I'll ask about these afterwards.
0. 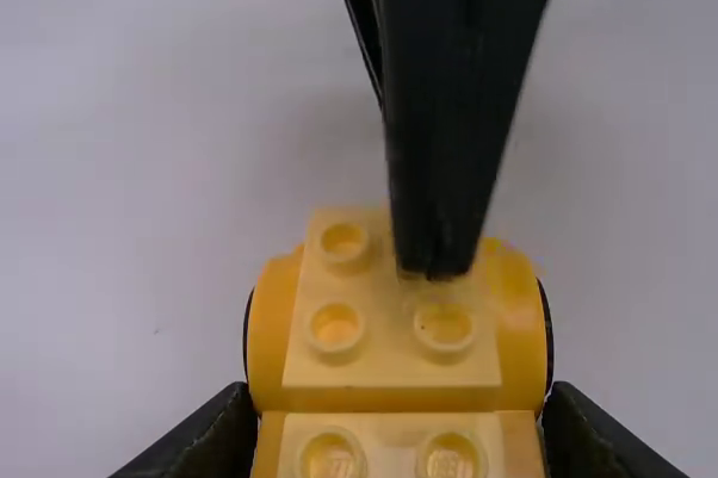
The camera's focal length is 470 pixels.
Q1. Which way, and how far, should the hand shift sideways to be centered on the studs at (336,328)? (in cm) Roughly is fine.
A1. Left: 1 cm

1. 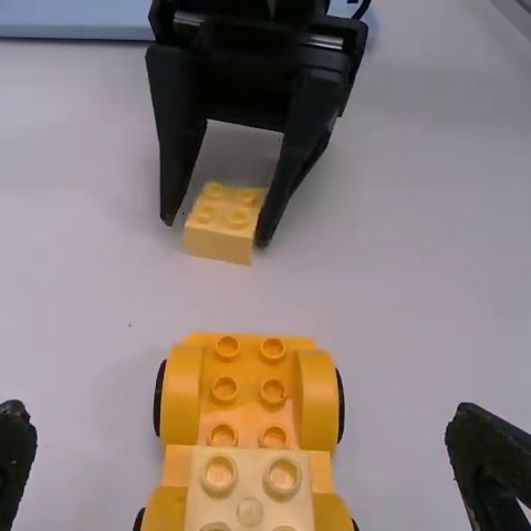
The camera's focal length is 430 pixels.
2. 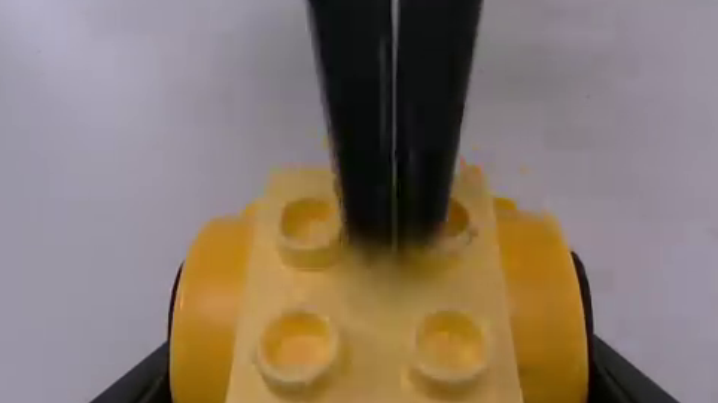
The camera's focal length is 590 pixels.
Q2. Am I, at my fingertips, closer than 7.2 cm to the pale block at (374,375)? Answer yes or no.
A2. Yes

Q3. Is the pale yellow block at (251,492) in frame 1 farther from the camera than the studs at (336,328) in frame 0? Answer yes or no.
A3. Yes

